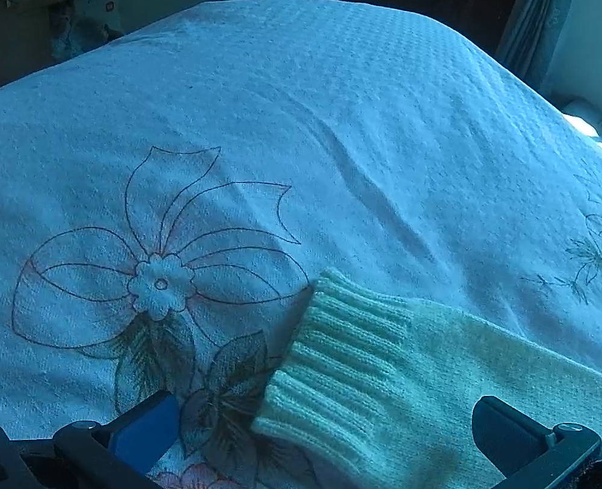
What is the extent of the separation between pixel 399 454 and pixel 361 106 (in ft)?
0.622

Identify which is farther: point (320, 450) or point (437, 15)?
point (437, 15)

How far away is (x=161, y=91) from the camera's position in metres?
0.212

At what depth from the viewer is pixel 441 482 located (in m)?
0.117

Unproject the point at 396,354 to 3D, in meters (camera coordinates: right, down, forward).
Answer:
(0.032, 0.037, 0.145)

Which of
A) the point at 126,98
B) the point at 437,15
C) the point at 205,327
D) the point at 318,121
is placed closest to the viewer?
the point at 205,327

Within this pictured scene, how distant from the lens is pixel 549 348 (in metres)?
0.161

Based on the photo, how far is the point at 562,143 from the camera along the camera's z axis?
30.1 cm

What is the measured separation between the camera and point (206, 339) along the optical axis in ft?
0.451

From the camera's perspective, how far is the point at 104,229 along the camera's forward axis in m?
0.152

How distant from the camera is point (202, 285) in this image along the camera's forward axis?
149mm

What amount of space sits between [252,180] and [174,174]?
33 mm

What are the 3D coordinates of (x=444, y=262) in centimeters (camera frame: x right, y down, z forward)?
(6.0, 0.7, 18.4)

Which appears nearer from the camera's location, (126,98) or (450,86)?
(126,98)

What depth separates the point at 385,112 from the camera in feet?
0.822

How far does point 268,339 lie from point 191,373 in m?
0.027

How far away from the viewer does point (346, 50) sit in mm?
286

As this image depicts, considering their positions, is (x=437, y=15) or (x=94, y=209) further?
(x=437, y=15)

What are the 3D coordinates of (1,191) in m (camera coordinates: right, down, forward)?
(-0.120, -0.024, 0.150)

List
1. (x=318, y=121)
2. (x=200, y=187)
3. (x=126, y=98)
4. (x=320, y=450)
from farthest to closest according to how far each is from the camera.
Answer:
(x=318, y=121), (x=126, y=98), (x=200, y=187), (x=320, y=450)

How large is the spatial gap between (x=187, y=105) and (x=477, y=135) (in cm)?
17.5

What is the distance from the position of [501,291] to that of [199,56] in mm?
203

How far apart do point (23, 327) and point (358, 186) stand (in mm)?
149
